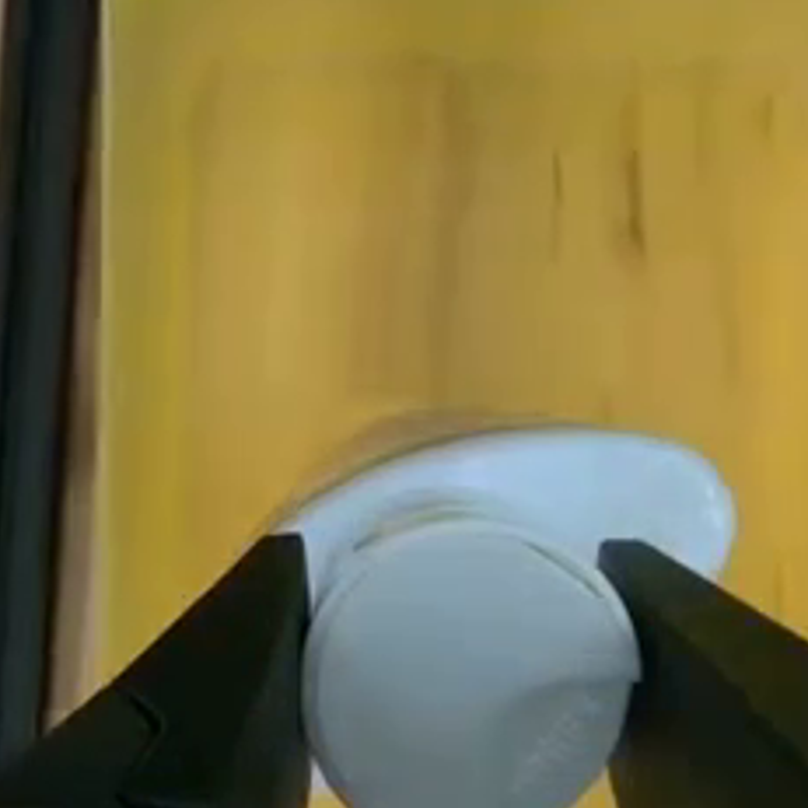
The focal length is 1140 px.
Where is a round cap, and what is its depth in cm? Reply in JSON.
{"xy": [459, 673], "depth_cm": 9.1}
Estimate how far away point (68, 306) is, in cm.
29.8
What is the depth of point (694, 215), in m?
0.30
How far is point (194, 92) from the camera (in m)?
0.30
